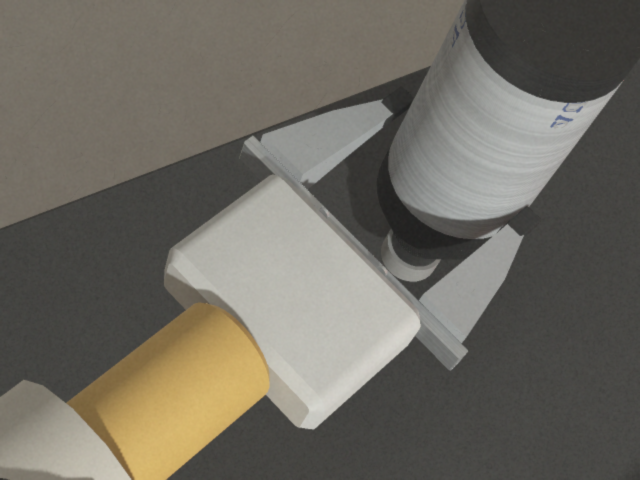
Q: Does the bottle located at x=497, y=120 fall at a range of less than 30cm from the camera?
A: no
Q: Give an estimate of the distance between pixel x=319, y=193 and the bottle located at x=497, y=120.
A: about 21.5cm
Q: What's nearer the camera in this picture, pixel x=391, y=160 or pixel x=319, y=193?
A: pixel x=391, y=160
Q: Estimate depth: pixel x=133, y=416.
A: about 44.0cm
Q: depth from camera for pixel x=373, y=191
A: about 68.4cm
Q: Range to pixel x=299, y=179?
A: about 52.0cm
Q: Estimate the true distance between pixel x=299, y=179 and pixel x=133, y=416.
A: about 13.2cm
